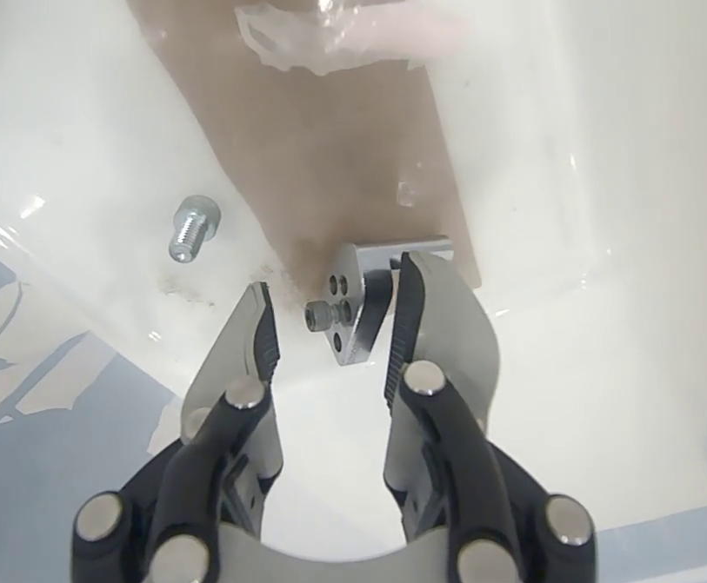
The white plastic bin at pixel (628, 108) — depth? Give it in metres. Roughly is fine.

The white plastic bin at pixel (628, 108) sits about 0.12 m away.

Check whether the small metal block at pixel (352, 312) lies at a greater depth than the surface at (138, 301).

No.

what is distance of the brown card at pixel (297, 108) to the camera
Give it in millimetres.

It's roughly 108 mm from the lens.

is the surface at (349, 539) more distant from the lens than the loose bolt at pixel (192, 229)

Yes.

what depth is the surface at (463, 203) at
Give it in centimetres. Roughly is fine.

Roughly 13 cm from the viewpoint.

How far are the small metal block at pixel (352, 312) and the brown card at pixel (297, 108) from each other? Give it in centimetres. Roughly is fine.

I'd say 6 cm.

